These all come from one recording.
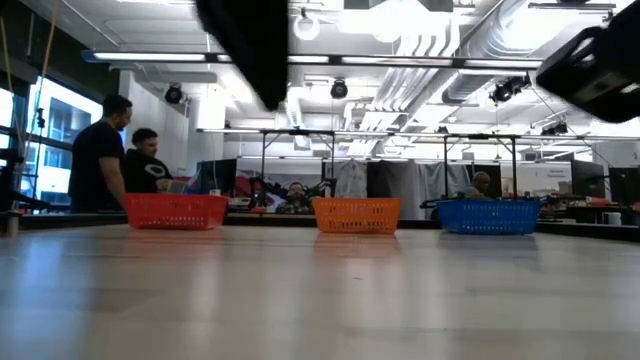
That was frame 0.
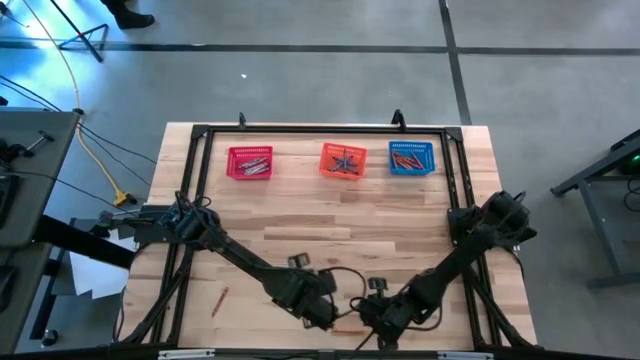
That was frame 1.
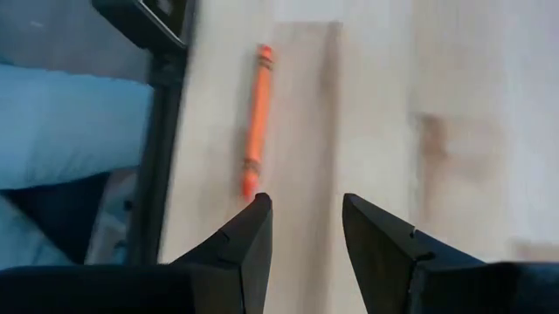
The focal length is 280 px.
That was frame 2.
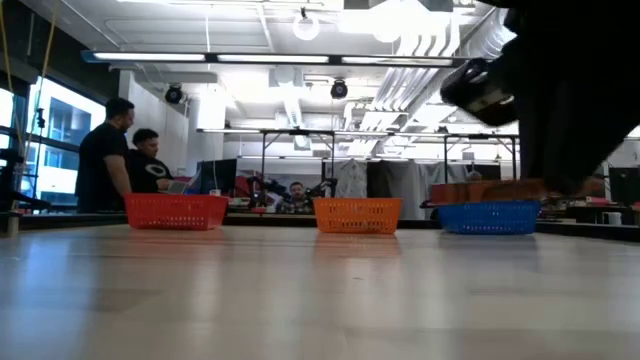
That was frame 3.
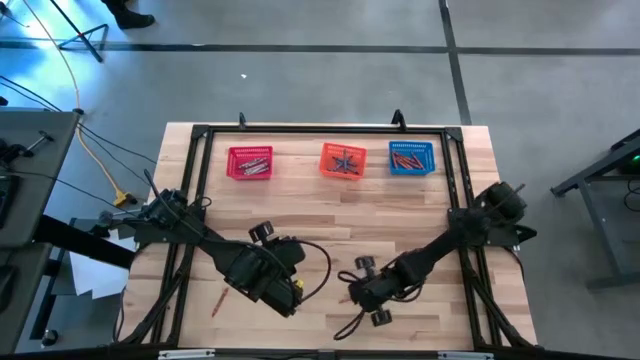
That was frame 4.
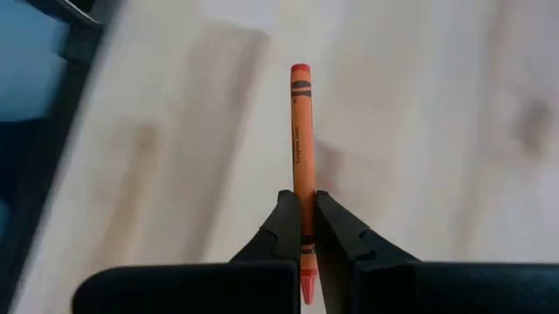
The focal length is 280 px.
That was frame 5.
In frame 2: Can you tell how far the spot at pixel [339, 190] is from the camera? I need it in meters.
0.154 m
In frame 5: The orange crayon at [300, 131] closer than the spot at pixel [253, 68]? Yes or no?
yes
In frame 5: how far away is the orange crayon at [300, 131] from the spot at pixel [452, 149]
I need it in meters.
0.098 m
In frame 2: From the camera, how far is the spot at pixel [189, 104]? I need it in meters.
0.175 m
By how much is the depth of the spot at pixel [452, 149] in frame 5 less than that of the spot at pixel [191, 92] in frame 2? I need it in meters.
0.024 m
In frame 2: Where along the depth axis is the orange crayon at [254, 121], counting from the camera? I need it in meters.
0.161 m
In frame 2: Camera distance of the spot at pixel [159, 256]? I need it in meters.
0.160 m
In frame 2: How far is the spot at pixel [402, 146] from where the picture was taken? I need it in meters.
0.154 m
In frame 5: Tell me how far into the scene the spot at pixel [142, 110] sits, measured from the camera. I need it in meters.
0.162 m
